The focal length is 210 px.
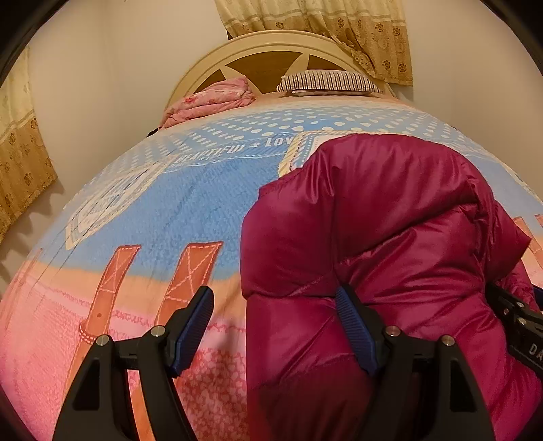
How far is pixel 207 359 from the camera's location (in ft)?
0.388

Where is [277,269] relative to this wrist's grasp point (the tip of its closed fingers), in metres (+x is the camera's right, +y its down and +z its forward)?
(0.003, -0.014, -0.011)

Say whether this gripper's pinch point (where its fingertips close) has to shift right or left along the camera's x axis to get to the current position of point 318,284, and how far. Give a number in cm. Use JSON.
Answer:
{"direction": "right", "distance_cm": 2.7}

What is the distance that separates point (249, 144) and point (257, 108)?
53.3cm

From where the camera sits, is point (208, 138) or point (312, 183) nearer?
point (312, 183)

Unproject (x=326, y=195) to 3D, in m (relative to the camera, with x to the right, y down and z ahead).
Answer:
(0.029, -0.020, 0.107)

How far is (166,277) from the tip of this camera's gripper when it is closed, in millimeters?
111

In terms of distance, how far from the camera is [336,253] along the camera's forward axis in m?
0.114

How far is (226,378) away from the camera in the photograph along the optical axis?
108 mm

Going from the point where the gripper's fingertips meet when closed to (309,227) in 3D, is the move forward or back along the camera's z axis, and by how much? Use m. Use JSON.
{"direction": "back", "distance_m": 0.019}

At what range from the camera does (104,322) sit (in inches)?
5.56

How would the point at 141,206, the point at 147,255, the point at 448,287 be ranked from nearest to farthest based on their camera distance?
1. the point at 448,287
2. the point at 147,255
3. the point at 141,206

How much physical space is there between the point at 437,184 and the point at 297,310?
107 mm

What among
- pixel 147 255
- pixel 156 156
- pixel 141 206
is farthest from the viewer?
pixel 156 156

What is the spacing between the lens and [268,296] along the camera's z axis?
12.5cm

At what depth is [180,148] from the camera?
509 mm

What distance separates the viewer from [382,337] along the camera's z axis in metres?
0.065

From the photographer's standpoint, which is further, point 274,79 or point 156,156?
point 274,79

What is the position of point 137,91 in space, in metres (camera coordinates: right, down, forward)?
(-1.171, -1.238, 1.210)

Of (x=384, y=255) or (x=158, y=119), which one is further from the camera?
(x=158, y=119)

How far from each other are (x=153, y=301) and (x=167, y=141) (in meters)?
0.681

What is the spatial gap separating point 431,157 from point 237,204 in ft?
0.691

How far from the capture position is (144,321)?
5.65 inches

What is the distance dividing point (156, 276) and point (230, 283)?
81mm

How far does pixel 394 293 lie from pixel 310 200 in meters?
0.069

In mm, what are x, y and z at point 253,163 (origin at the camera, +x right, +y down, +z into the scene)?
(-32, -117, 334)

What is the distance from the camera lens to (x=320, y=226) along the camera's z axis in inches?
4.37
